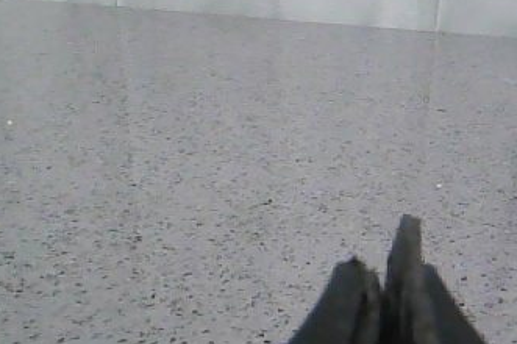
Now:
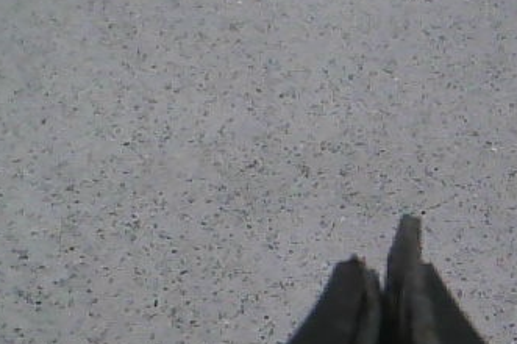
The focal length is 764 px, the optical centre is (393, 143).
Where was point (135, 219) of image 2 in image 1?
[135, 235]
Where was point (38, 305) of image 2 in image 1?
[15, 294]
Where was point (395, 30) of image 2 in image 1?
[411, 126]
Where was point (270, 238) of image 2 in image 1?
[286, 253]
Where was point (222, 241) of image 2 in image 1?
[231, 253]
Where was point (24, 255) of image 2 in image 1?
[7, 257]
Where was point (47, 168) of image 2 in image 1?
[46, 197]
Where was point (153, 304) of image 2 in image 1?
[149, 297]
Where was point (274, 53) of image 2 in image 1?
[290, 135]
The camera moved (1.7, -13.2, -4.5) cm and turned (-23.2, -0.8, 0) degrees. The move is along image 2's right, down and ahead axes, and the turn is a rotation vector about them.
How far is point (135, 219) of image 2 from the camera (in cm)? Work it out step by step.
Match in image 1: (135, 235)
Lens distortion: small
Without the rotation = (135, 235) rotated by (23.2, 0.8, 0) degrees = (138, -81)
Disparity in y = -81 − 219 = -300 px
Pixels from centre = -81 − 143 = -224 px
Depth = (focal length × move down − pixels from centre × move ahead) ÷ disparity = (764 × (-13.2) − (-224) × (-4.5)) ÷ (-300) = (-10084.8 − 1008) ÷ (-300) = -11092.8 ÷ (-300) = 37.0 cm
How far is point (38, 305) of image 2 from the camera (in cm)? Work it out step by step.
Match in image 1: (15, 294)
Lens distortion: small
Without the rotation = (15, 294) rotated by (23.2, 0.8, 0) degrees = (27, -20)
Disparity in y = -20 − 305 = -325 px
Pixels from centre = -20 − 143 = -163 px
Depth = (focal length × move down − pixels from centre × move ahead) ÷ disparity = (764 × (-13.2) − (-163) × (-4.5)) ÷ (-325) = (-10084.8 − 733.5) ÷ (-325) = -10818.3 ÷ (-325) = 33.3 cm
